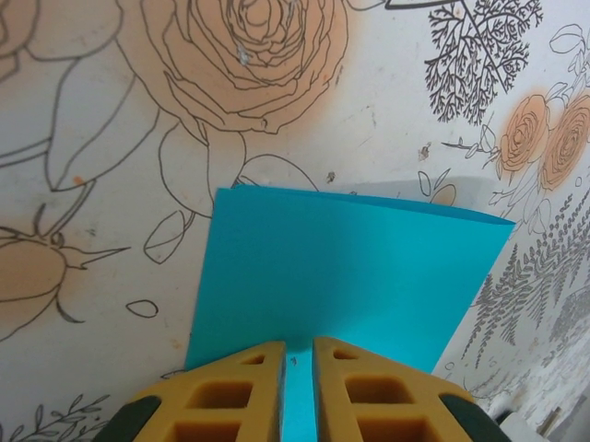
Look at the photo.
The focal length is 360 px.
Any idea how far point (171,191) is from point (448,101)?
A: 0.4 inches
B: 1.4 inches
C: 2.9 inches
D: 0.7 inches
Answer:
C
distance from camera to point (513,171)?
A: 5.0 inches
B: 3.1 inches
Answer:
A
Am I right that point (421,60) is closer to the camera than point (332,419), or not?
A: No
B: Yes
Answer:
A
Please compute the straight-line distance between point (496,308) and point (513,171).
A: 5.2 inches
B: 3.1 inches
Answer:
B
From the camera, how far is point (171,191)?
A: 4.2 inches
B: 2.4 inches
C: 7.3 inches
D: 1.4 inches
Answer:
B
Range to point (448,101)?
A: 2.4 inches
B: 3.6 inches
Answer:
B
the depth at point (496,308)?
A: 1.1 inches
B: 6.8 inches
C: 2.0 inches
D: 3.7 inches
Answer:
B
Point (273,107): less than 1 inch from camera?
A: No
B: Yes
Answer:
A
